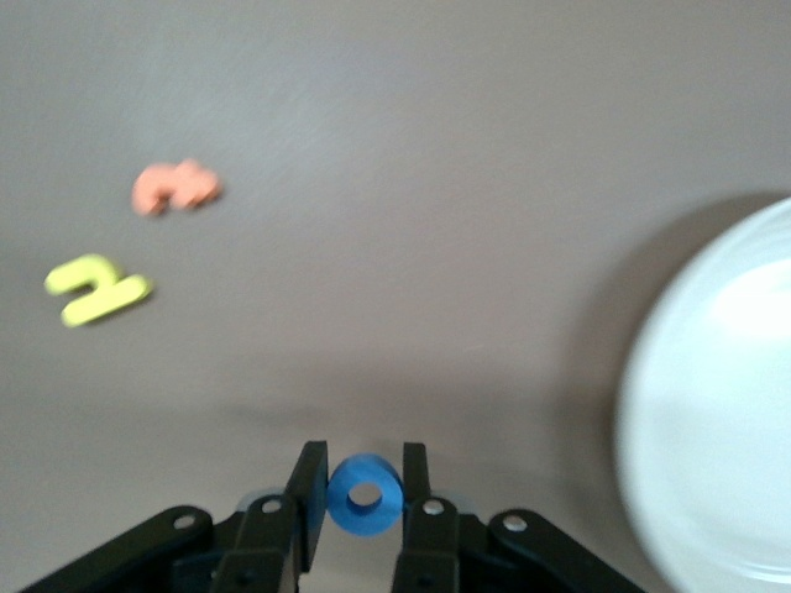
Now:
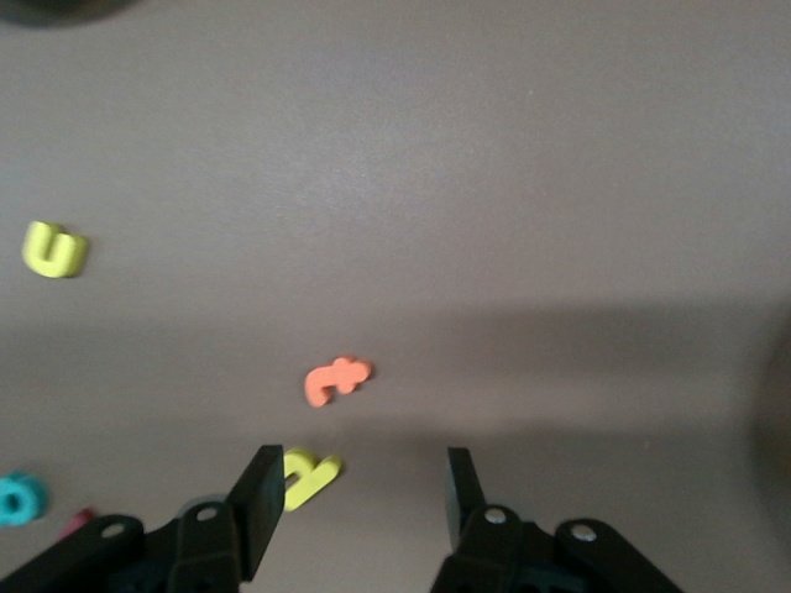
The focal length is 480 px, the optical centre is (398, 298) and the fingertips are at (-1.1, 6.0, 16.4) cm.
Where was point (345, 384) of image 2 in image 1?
[186, 192]
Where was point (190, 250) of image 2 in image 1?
out of view
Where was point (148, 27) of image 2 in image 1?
out of view
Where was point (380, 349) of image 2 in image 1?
[239, 168]
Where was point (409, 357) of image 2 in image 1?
[268, 187]
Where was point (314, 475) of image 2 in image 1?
[114, 289]
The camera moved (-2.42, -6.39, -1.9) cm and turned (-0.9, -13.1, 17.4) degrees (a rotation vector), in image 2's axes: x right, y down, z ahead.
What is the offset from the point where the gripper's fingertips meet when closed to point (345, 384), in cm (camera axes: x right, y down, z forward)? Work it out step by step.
Same point in image 1: (186, 192)
Lens distortion: small
Corrected for the turn = (186, 192) rotated by (0.9, 13.1, -17.4) degrees = (284, 240)
Shift in y = 240 - 384 = -144 px
Pixels from centre = 240 - 298 = -58 px
Depth = (focal length * move down - pixels from centre * move ahead) / shift = (480 * (-6.39) - (-58) * (-1.9)) / (-144) = (-3067.2 - 110.2) / (-144) = -3177.4 / (-144) = 22.1 cm
Right of the camera = (x - centre x) * depth / focal length = (345 - 398) * 22.1 / 480 = -2.4 cm
Down from the camera = (y - centre y) * depth / focal length = (384 - 298) * 22.1 / 480 = 4.0 cm
From the fingertips = (right, down, depth) - fingertips = (-2.4, 4.0, 22.1) - (-1.1, 6.0, 16.4) = (-1.3, -2.0, 5.7) cm
Between the fingers? no
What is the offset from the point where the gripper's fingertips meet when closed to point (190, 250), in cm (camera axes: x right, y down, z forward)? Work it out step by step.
Same point in image 1: out of view, so can't triangulate
Depth by eye ~ 23.0 cm
Right of the camera = (x - centre x) * depth / focal length = (190 - 398) * 23.0 / 480 = -10.0 cm
Down from the camera = (y - centre y) * depth / focal length = (250 - 298) * 23.0 / 480 = -2.3 cm
From the fingertips = (right, down, depth) - fingertips = (-10.0, -2.3, 23.0) - (-1.1, 6.0, 16.4) = (-8.9, -8.3, 6.6) cm
Between the fingers? no
